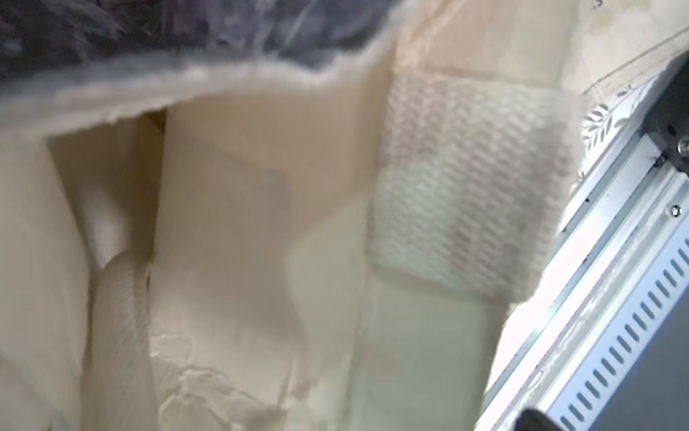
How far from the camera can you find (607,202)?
1.314 ft

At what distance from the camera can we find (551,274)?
387 millimetres

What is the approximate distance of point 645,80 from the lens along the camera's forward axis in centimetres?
39.8

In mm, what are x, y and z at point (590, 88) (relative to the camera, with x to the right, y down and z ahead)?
(189, -95, 372)

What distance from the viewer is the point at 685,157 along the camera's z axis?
40.6 cm

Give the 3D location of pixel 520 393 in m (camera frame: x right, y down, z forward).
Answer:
(0.134, 0.129, 0.384)

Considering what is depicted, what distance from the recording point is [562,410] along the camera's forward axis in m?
0.396

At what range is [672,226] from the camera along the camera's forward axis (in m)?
0.420

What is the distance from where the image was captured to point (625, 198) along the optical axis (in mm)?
405

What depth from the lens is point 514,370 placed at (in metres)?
0.381

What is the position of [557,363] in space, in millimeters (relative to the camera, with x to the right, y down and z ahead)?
(165, 108, 392)

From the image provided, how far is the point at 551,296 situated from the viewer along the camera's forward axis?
0.388 m

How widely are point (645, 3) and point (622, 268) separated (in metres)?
0.201
